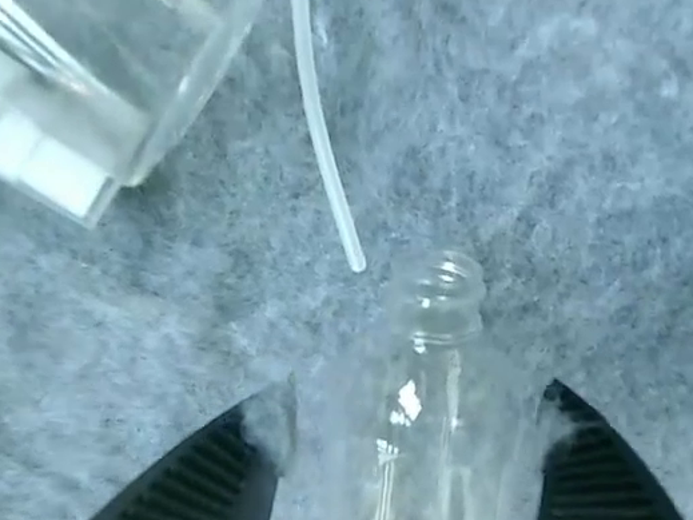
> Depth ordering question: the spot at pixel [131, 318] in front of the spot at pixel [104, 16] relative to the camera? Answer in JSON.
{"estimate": false}
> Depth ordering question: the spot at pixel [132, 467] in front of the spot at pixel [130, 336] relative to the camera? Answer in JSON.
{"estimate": false}
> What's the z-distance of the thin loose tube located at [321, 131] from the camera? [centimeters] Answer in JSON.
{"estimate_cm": 11}
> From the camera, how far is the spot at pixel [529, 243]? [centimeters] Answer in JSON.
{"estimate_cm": 13}
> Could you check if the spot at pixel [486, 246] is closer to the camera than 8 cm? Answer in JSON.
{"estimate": false}
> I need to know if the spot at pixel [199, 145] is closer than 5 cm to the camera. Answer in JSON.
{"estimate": false}
